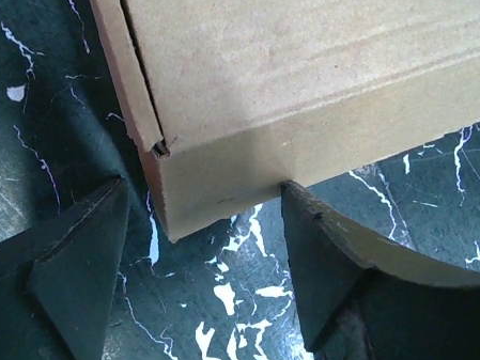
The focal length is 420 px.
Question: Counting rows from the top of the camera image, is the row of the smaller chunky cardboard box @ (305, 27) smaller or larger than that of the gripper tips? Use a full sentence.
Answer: The row number is smaller for the smaller chunky cardboard box @ (305, 27).

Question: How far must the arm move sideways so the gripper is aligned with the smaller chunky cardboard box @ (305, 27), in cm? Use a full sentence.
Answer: The TCP must translate sideways to align with the smaller chunky cardboard box @ (305, 27), by 2.8 centimeters to the right.

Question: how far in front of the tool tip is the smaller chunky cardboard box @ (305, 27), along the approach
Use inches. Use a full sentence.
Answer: The fingertips would draw even with the smaller chunky cardboard box @ (305, 27) after a forward move of 0.5 inches.

